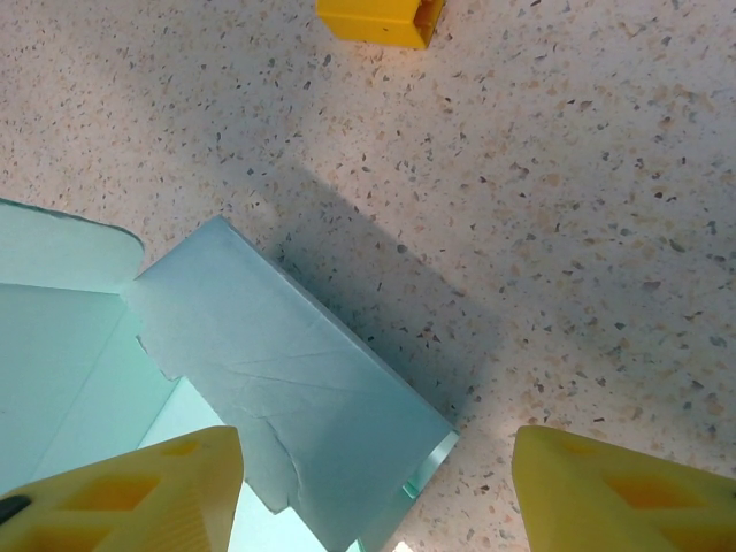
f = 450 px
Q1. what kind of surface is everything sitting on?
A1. a pale speckled surface

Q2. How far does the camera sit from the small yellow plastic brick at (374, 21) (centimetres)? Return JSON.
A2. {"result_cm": 15}

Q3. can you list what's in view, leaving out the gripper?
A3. a pale green cardboard box, a yellow block

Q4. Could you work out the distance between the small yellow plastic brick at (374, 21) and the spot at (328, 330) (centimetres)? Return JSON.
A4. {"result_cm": 10}

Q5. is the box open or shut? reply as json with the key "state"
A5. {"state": "open"}

